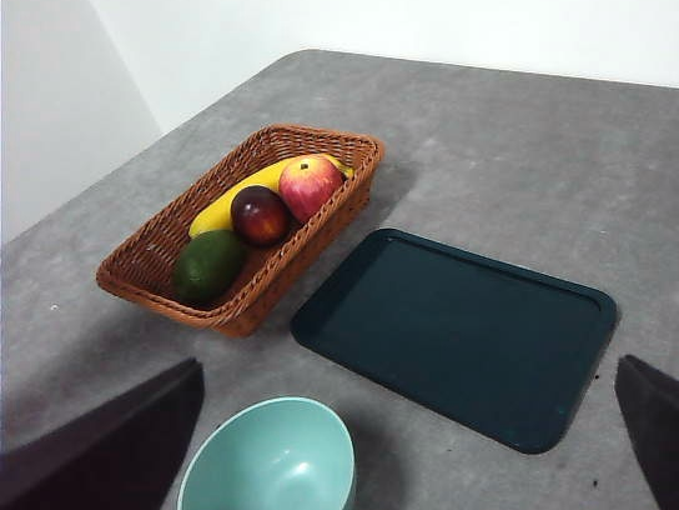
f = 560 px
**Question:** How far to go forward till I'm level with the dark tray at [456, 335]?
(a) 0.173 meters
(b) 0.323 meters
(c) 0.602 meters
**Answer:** b

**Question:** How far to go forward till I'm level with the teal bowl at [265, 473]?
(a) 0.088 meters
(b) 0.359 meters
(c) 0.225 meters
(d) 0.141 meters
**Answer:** c

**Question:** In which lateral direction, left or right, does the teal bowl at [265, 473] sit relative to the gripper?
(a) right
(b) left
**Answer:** b

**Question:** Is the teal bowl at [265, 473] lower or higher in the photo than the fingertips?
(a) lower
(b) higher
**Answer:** a

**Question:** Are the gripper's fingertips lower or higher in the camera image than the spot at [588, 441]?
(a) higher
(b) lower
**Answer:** a

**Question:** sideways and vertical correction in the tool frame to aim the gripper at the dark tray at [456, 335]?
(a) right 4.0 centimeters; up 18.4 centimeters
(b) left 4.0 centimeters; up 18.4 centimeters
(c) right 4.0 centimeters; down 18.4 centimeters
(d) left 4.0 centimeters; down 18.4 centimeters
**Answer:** c

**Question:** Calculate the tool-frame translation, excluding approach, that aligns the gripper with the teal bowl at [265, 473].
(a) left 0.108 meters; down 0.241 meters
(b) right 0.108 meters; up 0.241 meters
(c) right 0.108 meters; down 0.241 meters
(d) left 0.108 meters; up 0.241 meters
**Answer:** a

